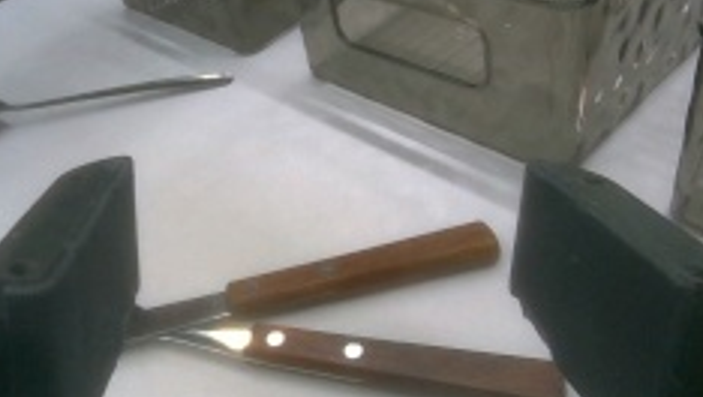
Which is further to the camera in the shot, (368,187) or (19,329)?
(368,187)

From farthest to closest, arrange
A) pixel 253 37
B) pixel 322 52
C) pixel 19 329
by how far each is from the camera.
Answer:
pixel 253 37 → pixel 322 52 → pixel 19 329

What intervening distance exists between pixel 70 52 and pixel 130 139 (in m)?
0.131

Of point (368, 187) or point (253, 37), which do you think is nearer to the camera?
point (368, 187)

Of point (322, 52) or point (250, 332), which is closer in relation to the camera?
point (250, 332)

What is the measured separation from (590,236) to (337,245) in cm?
17.8

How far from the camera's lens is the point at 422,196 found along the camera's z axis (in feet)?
0.900

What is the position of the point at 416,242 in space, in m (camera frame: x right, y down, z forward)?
(0.022, 0.015, 0.241)

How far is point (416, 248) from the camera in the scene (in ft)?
0.785

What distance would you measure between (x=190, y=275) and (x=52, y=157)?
0.428ft

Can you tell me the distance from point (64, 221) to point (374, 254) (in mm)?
170

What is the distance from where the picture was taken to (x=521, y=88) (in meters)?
0.254

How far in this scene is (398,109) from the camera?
1.035 ft

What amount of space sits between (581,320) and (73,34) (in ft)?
1.434

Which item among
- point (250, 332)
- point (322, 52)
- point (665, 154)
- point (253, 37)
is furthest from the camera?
point (253, 37)

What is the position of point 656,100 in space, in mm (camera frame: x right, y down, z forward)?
(130, -43, 298)

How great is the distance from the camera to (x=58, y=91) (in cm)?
38.3

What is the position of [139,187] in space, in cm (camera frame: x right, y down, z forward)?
(-10.2, -0.5, 30.4)

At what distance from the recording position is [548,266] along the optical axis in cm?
9.7

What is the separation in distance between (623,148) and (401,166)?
0.089 metres

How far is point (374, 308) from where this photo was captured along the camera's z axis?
236 millimetres

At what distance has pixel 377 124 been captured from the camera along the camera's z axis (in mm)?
313

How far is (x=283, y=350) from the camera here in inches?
8.48
